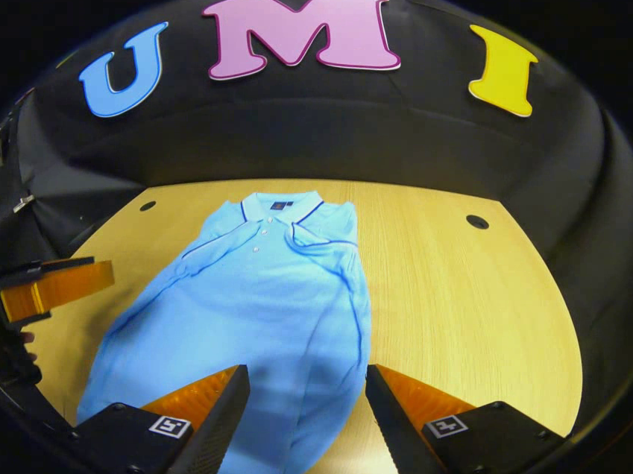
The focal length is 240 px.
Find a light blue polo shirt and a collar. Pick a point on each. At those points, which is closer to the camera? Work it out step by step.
Light blue polo shirt: at (257, 300), depth: about 28.6 cm
Collar: at (307, 201), depth: about 44.4 cm
Depths: 28.6 < 44.4
Answer: light blue polo shirt
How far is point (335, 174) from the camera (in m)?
0.54
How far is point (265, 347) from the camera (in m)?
0.24
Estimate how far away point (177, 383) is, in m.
0.20
